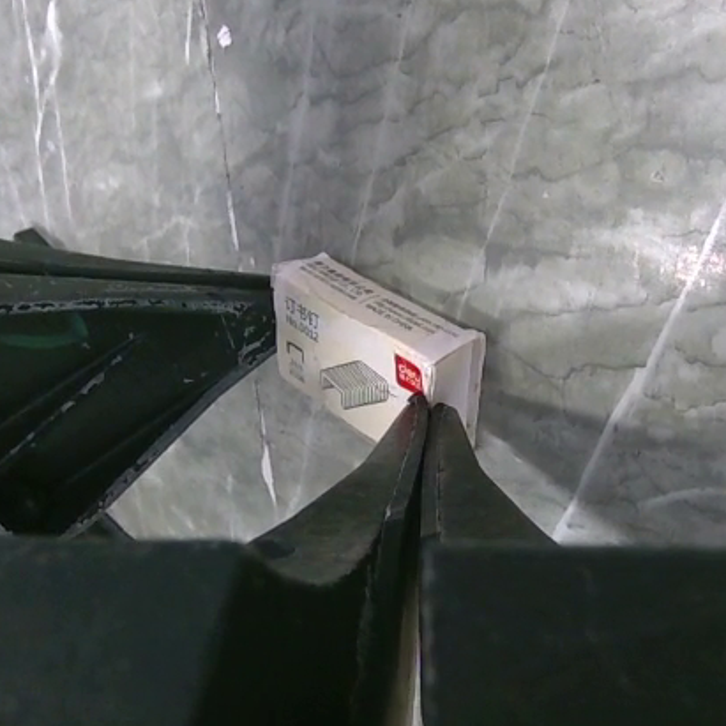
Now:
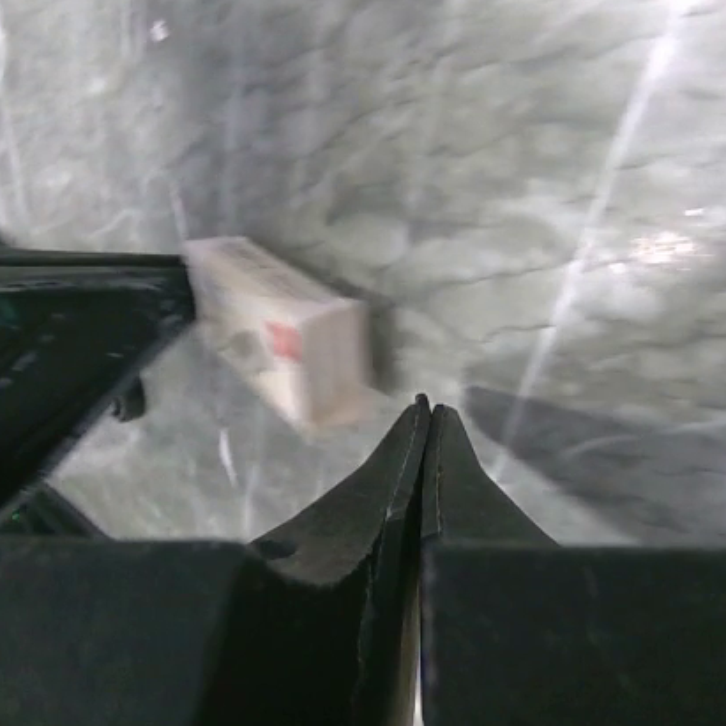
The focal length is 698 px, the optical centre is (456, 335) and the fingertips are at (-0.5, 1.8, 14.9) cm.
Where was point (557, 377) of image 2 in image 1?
[647, 421]
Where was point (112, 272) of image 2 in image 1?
[193, 292]
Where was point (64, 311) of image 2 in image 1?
[140, 332]
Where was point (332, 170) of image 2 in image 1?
[406, 188]
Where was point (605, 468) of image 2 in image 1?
[695, 522]
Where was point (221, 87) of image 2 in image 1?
[288, 96]
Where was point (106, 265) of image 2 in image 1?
[188, 284]
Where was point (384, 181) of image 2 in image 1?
[462, 202]
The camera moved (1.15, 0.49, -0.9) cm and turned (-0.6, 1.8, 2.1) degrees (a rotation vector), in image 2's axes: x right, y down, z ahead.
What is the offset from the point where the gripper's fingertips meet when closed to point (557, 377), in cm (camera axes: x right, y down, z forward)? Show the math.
In image 1: (647, 421)
Lens distortion: small
With the camera's turn undone = (647, 421) rotated by (0.6, -1.8, -2.1) degrees = (626, 406)
Shift in x = 626 − 557 = 69 px
Pixels from centre = 626 − 456 = 170 px
Depth = (focal length × move right − pixels from centre × move ahead) ÷ shift = (698 × 1.15 − 170 × (-0.9)) ÷ 69 = (802.7 − (-153)) ÷ 69 = 955.7 ÷ 69 = 13.9 cm
Right of the camera = (x − centre x) × depth ÷ focal length = (557 − 456) × 13.9 ÷ 698 = 2.0 cm
Down from the camera = (y − centre y) × depth ÷ focal length = (377 − 335) × 13.9 ÷ 698 = 0.8 cm
Offset = (right, down, depth) − fingertips = (2.0, 0.8, 13.9) − (-0.5, 1.8, 14.9) = (2.5, -1.0, -1.0) cm
Between the fingers? maybe
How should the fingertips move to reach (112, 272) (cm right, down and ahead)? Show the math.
In image 1: (193, 292)
Lens distortion: too large to triangulate
Depth by eye ≈ 17.7 cm
Right of the camera = (x − centre x) × depth ÷ focal length = (112 − 456) × 17.7 ÷ 698 = -8.7 cm
Down from the camera = (y − centre y) × depth ÷ focal length = (272 − 335) × 17.7 ÷ 698 = -1.6 cm
Offset = (right, down, depth) − fingertips = (-8.7, -1.6, 17.7) − (-0.5, 1.8, 14.9) = (-8.2, -3.4, 2.8) cm
Between the fingers? no
